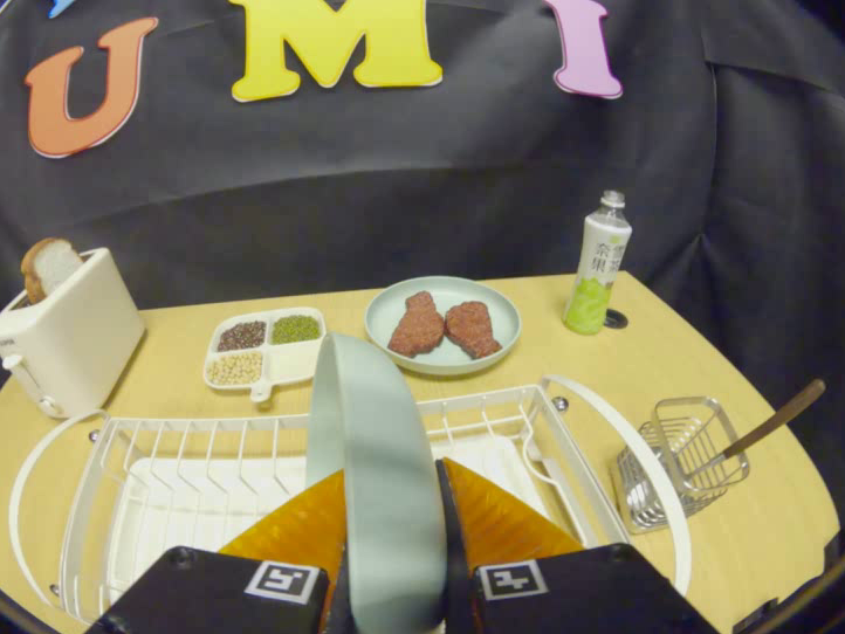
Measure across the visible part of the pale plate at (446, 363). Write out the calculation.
Real size ≈ 20.0 cm
Opposite edges: (365, 325), (520, 325)
Size in the image = 520 - 365 = 155 px
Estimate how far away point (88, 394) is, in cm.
32.6
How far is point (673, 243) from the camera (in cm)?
73.6
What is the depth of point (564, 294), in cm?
58.5
